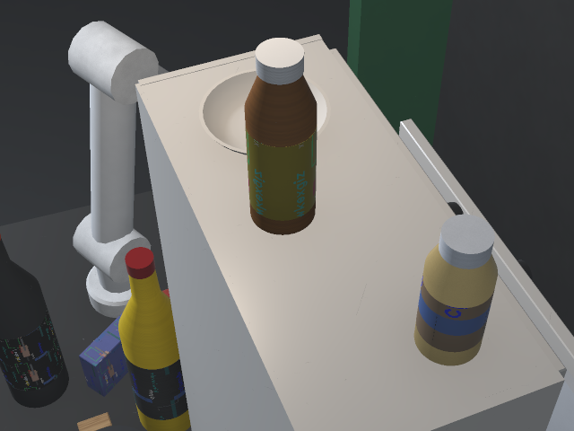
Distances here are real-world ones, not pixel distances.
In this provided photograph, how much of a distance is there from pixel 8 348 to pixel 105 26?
395 millimetres

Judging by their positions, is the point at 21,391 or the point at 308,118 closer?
the point at 308,118

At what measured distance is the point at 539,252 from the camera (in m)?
1.34

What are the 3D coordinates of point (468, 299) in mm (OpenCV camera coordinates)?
(104, 48, 539)

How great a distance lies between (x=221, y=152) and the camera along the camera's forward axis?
0.72 meters

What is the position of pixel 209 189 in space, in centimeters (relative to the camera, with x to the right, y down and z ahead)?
(-5.7, -2.0, 69.6)

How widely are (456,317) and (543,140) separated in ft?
2.46

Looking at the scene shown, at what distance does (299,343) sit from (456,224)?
13.5cm

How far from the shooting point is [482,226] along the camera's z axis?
0.53 metres

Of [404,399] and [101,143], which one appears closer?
[404,399]

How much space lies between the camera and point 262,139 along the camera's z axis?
60.2 centimetres

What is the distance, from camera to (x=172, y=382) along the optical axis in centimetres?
110.1

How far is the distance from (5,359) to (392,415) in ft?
2.30

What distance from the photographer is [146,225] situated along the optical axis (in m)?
1.43

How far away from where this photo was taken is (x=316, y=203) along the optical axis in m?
0.69

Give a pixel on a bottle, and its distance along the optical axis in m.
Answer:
[281, 140], 0.598 m

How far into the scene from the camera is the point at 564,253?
1.26 meters

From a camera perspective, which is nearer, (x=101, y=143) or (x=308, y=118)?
(x=308, y=118)
